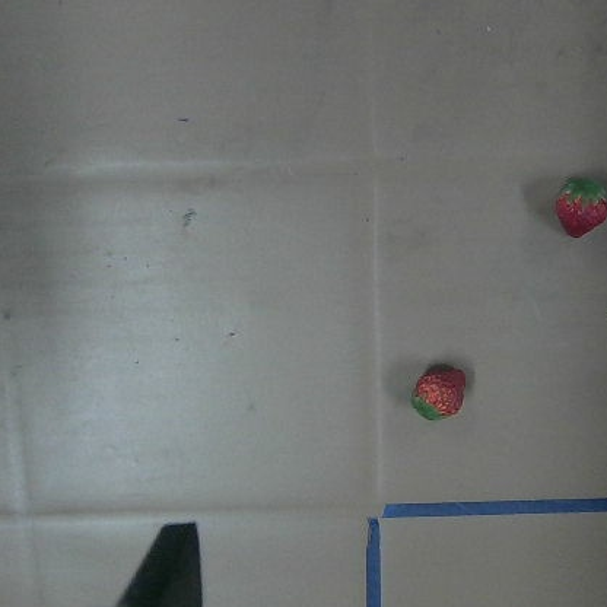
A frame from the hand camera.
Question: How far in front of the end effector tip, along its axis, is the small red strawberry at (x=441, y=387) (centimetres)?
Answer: 25 cm

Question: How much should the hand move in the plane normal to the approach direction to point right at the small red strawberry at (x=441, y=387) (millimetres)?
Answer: 40 mm right / 26 mm down

